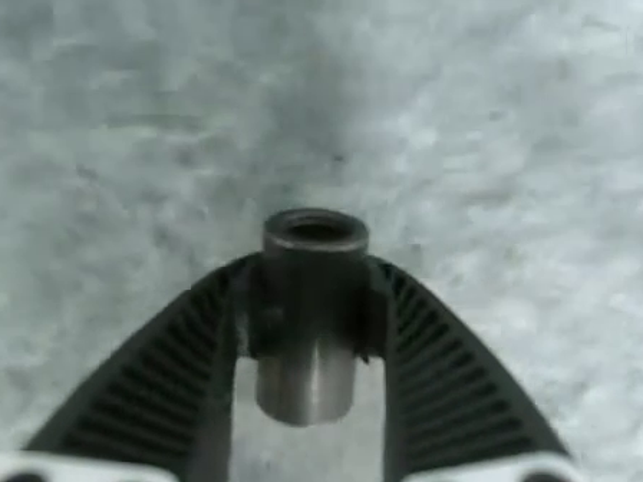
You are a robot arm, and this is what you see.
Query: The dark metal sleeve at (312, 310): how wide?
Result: Maybe 1.6 centimeters.
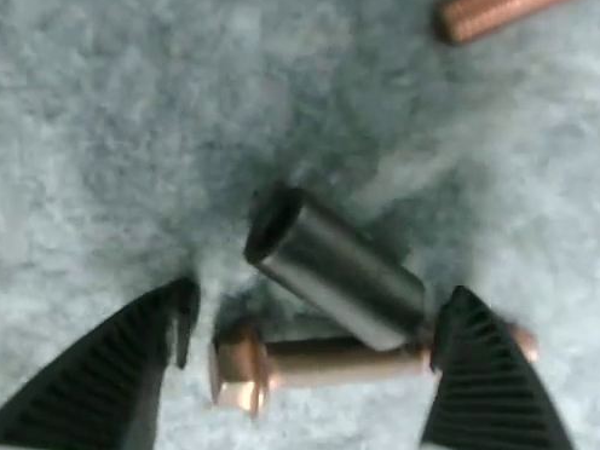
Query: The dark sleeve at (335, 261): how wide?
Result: Maybe 1.6 centimeters.
